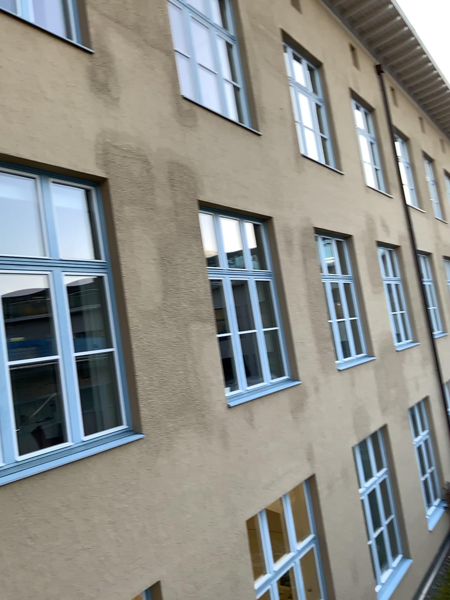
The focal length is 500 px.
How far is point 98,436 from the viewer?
438 centimetres

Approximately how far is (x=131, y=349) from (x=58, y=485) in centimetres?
138

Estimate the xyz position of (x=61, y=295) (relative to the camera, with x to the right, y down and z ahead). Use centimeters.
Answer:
(-141, 2, 432)

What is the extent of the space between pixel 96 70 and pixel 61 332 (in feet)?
8.52

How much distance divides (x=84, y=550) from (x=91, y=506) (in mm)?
323

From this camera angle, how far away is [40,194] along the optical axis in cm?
434

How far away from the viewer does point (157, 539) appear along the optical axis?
14.8ft

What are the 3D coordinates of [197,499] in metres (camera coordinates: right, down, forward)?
(-0.27, 2.04, 4.96)

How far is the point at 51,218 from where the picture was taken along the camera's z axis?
4.40 m

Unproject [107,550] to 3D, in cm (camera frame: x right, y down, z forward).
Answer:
(-95, 211, 409)

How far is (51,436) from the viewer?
4043 mm

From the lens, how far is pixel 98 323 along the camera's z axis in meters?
4.72

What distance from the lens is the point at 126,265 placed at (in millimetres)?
4863

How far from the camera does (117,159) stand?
491 centimetres

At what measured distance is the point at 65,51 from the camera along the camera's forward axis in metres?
4.65
